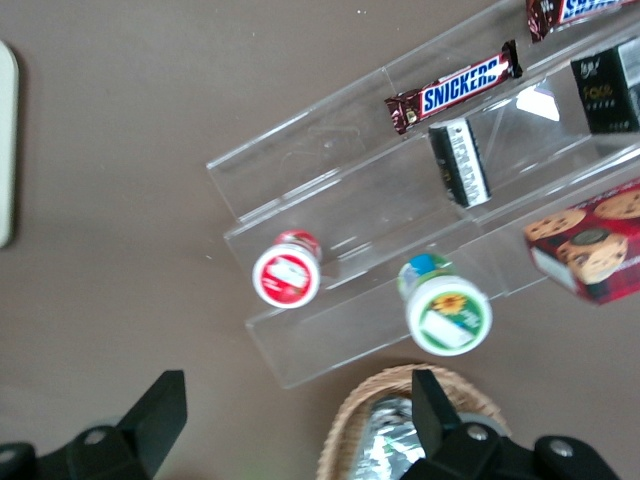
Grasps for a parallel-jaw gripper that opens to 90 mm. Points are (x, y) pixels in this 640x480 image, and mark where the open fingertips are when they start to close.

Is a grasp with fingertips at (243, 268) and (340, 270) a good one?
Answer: Yes

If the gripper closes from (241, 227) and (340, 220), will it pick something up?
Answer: No

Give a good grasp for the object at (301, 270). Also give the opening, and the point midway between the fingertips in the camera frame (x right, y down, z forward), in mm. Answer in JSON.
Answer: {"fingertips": [[251, 250], [329, 284]], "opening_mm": 78, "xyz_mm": [-31, 25, 356]}

